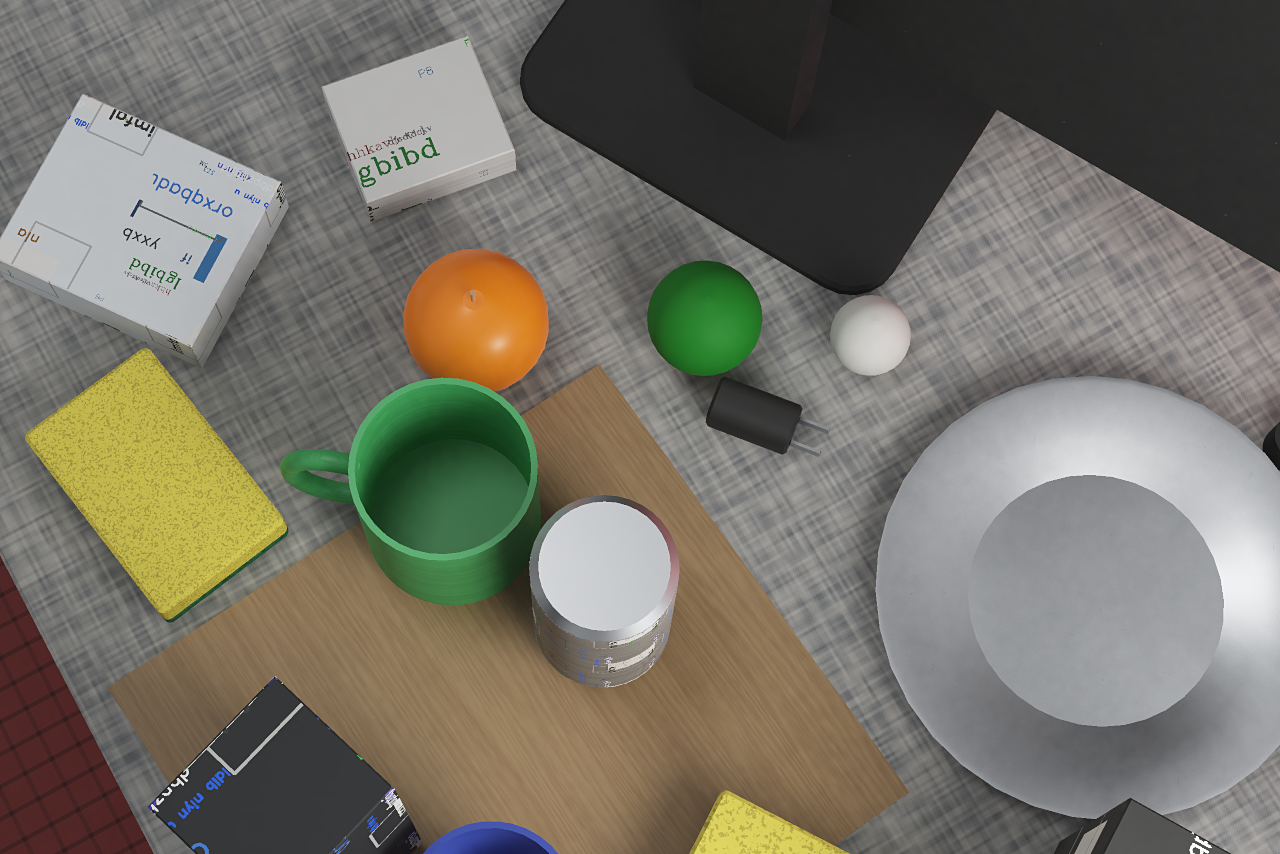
Question: Give the depth of the sponge at [157, 484] relative to the camera.
Options: 118.7 centimeters | 172.0 centimeters
Answer: 118.7 centimeters

Question: The plate at [1089, 596] is how far from the camera?
Options: 15.2 centimeters | 30.2 centimeters | 120.4 centimeters | 60.3 centimeters
Answer: 120.4 centimeters

Question: Need depth of the mug at [437, 489] from the camera.
Options: 121.0 centimeters | 64.7 centimeters
Answer: 121.0 centimeters

Question: Which is farther away in this picture, the box at [141, 230] or pixel [356, 814]?
Options: pixel [356, 814] | the box at [141, 230]
Answer: the box at [141, 230]

Question: How far back from pixel [159, 813] is pixel [598, 669] along the optical axis?
Options: 32.6 centimeters | 15.9 centimeters | 3.8 centimeters | 7.7 centimeters
Answer: 15.9 centimeters

